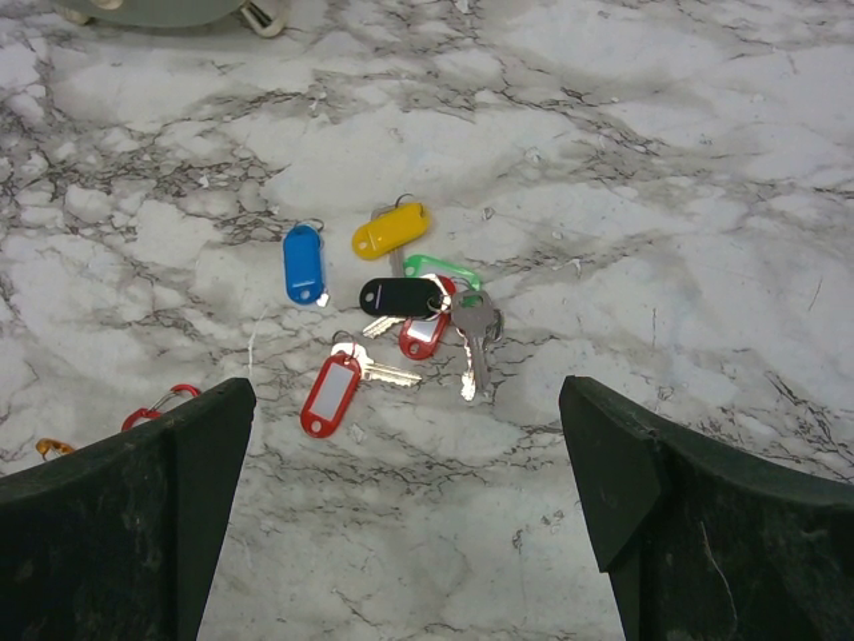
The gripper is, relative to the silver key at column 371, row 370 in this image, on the right.
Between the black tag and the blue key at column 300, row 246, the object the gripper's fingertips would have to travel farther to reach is the blue key.
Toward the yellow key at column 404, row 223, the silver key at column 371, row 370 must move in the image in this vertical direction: up.
